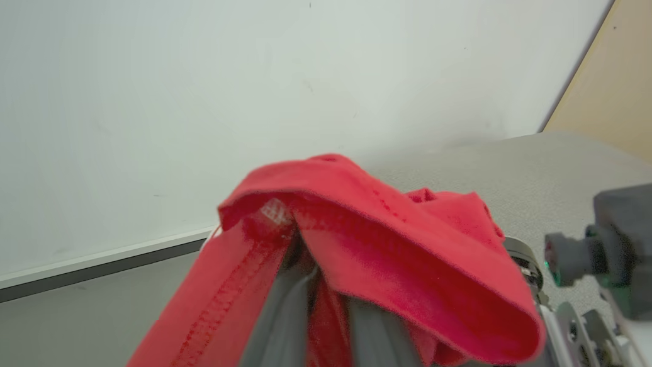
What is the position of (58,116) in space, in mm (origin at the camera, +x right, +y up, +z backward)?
(-451, 113, -498)

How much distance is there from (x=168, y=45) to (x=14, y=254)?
0.50m

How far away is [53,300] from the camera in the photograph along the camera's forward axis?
2.075 feet

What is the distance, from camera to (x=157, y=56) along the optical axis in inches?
21.18

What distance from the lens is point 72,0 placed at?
0.44 m

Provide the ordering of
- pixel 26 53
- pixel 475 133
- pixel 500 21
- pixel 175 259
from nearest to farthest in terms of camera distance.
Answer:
pixel 26 53
pixel 175 259
pixel 500 21
pixel 475 133

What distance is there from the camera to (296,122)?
76.5 cm

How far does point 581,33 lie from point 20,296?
206.2 centimetres

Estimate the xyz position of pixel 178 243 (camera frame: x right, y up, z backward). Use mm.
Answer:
(-369, -149, -751)

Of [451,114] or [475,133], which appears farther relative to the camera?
[475,133]

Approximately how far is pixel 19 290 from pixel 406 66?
1.05m

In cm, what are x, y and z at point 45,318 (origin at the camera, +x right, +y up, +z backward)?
(-58.9, -28.4, -59.6)

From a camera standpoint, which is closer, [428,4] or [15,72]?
[15,72]

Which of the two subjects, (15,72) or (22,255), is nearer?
(15,72)

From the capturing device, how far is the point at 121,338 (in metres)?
0.59

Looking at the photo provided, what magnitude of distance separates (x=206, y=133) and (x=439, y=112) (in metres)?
0.77

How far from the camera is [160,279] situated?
2.407ft

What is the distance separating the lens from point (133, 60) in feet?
1.71

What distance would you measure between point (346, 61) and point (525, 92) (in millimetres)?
955

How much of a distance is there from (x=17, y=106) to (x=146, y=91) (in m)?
0.19

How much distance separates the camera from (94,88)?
1.668ft

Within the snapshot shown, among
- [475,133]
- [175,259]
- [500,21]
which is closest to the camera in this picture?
[175,259]

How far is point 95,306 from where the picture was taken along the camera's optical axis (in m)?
0.64
